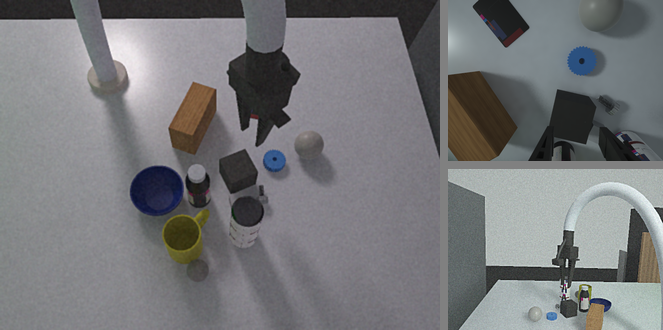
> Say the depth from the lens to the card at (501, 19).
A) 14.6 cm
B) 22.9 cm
B)
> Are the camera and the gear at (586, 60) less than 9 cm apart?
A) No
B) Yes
A)
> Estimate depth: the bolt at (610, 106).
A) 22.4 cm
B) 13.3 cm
A)
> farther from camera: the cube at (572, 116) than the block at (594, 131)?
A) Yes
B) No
B)
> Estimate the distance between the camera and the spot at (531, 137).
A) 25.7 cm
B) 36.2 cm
A)
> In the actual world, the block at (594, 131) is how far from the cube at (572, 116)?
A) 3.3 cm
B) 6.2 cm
B)
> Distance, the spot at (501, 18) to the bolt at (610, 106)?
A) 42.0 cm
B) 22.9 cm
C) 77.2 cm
B)
